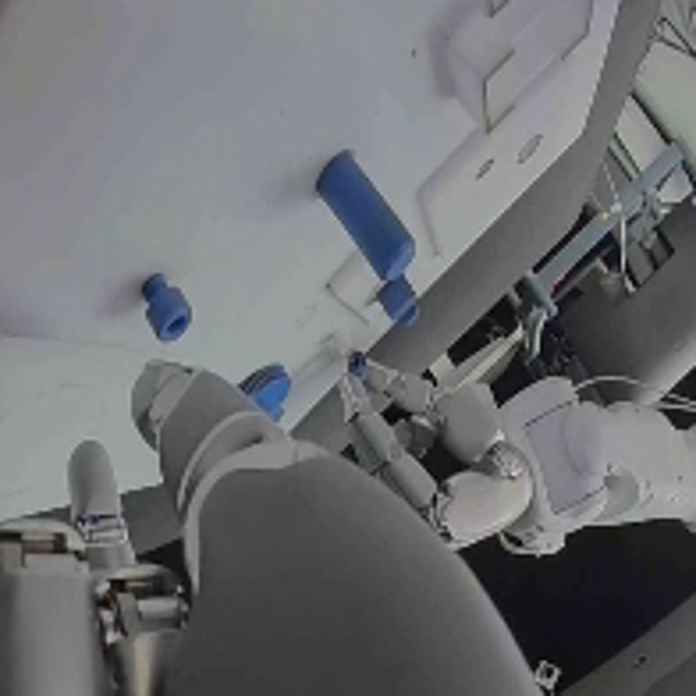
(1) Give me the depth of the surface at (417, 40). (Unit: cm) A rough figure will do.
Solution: Estimated at 17 cm.
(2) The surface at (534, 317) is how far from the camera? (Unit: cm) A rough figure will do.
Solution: I'd estimate 152 cm.
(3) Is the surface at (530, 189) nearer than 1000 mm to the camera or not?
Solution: Yes.
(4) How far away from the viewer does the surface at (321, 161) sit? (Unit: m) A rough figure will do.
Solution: About 0.16 m.
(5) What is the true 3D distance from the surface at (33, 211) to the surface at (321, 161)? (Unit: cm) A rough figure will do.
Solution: Straight line: 10 cm.
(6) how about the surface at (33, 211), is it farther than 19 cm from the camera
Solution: No.
